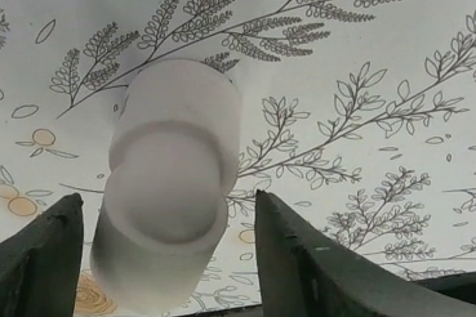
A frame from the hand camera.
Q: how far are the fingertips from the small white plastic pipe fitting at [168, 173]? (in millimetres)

around 28 mm

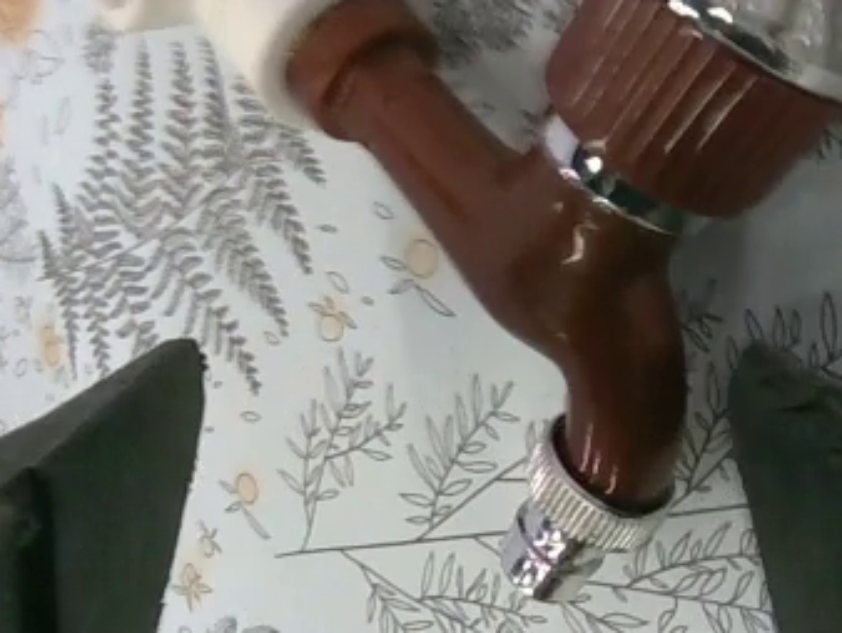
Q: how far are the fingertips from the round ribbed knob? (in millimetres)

around 58 mm

